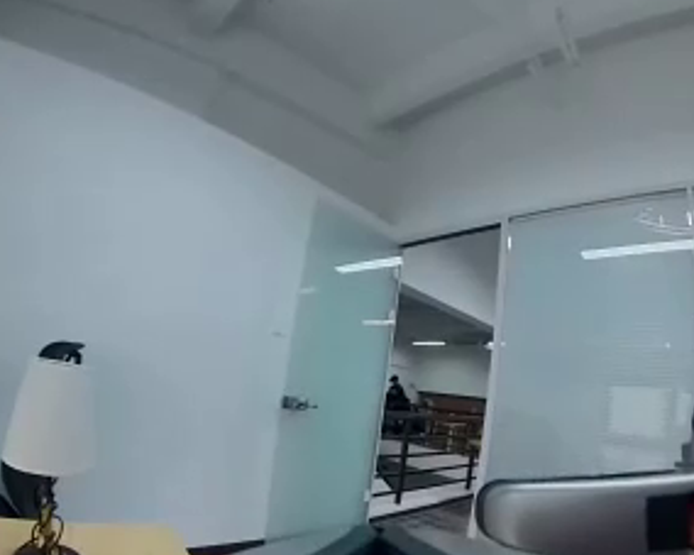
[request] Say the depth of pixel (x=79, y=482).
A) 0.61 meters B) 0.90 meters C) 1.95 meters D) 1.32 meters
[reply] D
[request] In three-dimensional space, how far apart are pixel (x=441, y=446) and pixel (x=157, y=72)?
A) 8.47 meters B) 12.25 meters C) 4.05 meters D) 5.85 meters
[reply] C
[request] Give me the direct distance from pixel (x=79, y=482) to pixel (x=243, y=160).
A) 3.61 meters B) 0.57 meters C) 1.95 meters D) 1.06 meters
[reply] C
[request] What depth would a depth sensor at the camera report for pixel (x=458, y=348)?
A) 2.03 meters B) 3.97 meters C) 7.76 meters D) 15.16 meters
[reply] B
